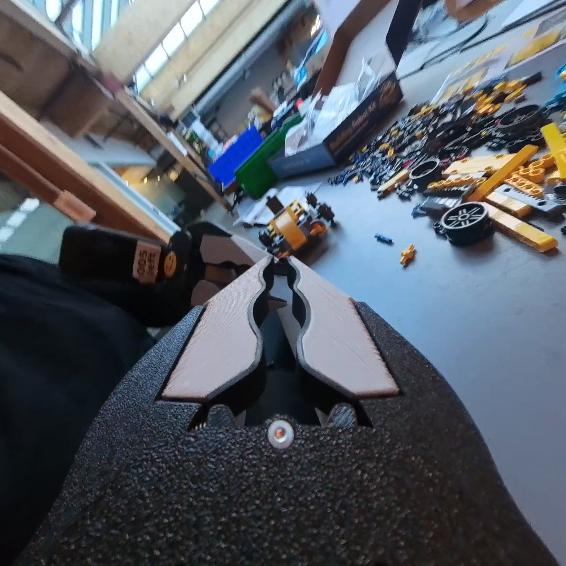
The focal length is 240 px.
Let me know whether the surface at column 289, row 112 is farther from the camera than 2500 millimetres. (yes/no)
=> No.
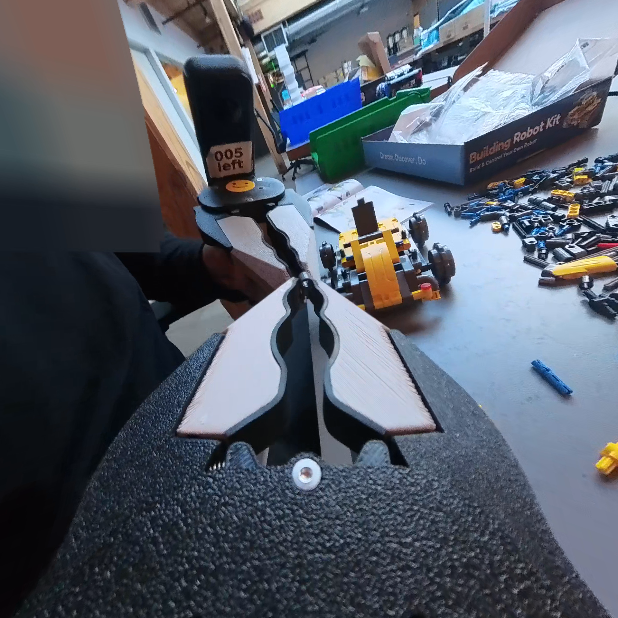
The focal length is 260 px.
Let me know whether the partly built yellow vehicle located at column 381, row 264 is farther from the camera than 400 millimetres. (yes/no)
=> No.
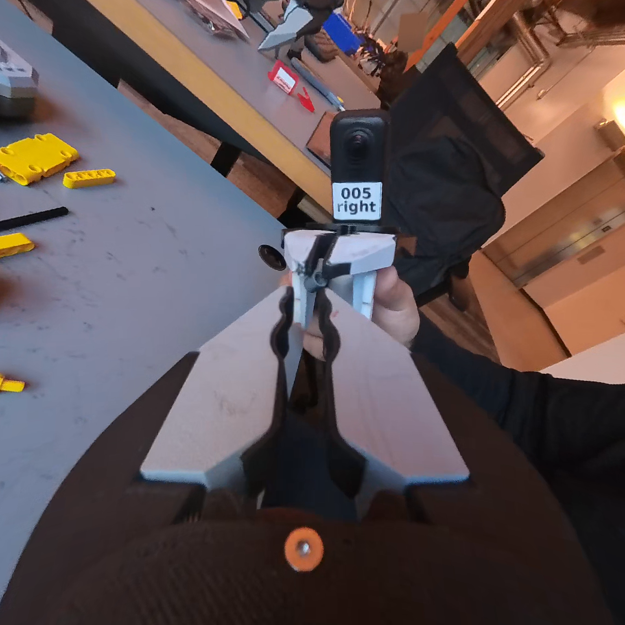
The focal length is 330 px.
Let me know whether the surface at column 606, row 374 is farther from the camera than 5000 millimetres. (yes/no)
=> No.
